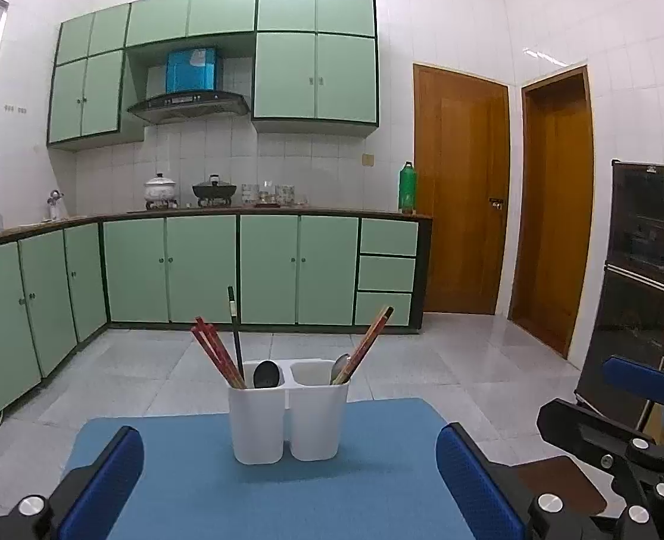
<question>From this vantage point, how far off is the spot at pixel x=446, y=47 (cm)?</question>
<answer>about 255.3 centimeters</answer>
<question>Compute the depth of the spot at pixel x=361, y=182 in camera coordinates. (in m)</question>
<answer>about 2.700 meters</answer>
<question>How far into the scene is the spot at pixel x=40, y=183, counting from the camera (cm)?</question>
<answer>about 193.3 centimeters</answer>
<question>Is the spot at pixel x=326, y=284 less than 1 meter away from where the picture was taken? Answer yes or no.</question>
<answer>no</answer>
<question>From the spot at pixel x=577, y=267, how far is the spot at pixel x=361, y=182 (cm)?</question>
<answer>about 171.6 centimeters</answer>
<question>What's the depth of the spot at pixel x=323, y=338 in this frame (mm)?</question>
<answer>about 2247 millimeters</answer>
